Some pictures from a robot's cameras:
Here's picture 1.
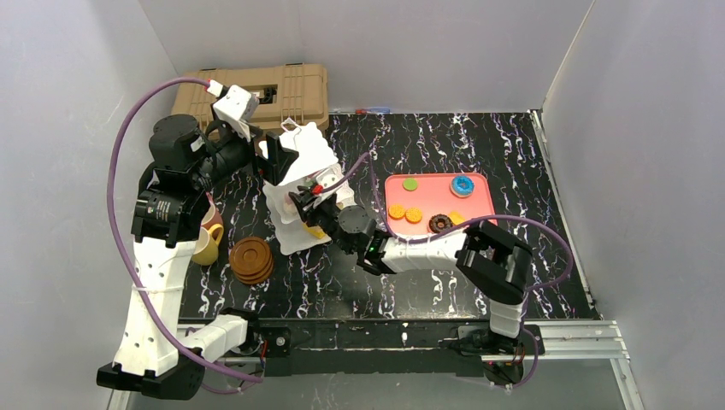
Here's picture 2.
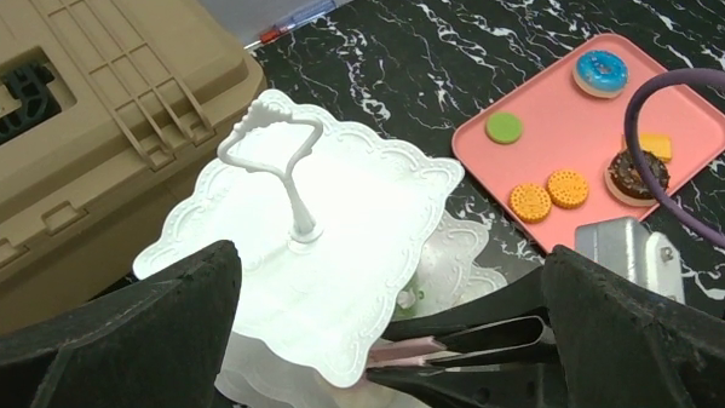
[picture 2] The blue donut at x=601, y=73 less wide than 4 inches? Yes.
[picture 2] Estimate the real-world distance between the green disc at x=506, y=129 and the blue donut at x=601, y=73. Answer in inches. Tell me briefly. approx 5.7 inches
